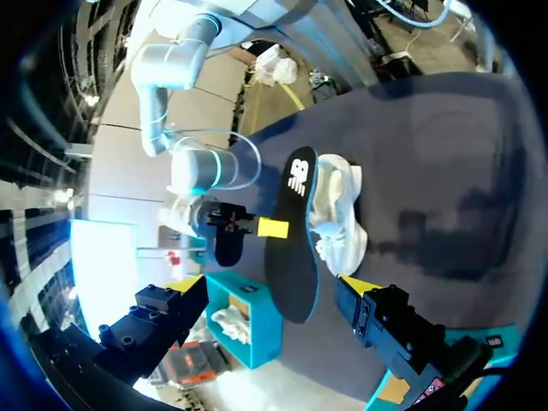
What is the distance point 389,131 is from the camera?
14.08 inches

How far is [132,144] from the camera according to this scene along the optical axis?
151.0cm

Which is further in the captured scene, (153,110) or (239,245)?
(153,110)

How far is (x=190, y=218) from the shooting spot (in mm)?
334

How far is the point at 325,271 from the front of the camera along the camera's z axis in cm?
46.7

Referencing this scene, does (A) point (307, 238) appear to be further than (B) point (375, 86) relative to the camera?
No

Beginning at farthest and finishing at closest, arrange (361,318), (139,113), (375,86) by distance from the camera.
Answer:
(139,113) → (375,86) → (361,318)

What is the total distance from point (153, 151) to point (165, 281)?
2175mm

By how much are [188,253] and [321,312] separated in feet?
6.43

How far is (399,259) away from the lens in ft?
1.07

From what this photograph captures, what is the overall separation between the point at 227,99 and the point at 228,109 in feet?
0.52

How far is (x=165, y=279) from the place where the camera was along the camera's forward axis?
6.779 feet

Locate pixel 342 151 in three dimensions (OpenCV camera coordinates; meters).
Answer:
(0.195, -0.163, 0.458)

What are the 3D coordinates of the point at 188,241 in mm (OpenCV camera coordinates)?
(-903, 338, 1788)

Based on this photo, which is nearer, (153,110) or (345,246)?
(345,246)

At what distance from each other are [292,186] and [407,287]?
349mm

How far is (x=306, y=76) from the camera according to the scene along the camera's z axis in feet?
5.14

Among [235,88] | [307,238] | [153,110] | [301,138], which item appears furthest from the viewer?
[235,88]

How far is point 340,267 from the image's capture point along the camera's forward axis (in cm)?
37.8

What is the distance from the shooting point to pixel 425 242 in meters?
0.28

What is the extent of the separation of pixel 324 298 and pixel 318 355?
221 mm

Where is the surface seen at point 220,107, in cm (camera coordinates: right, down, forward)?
(-75.8, -148.9, 226.1)

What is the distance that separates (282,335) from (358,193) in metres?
0.55
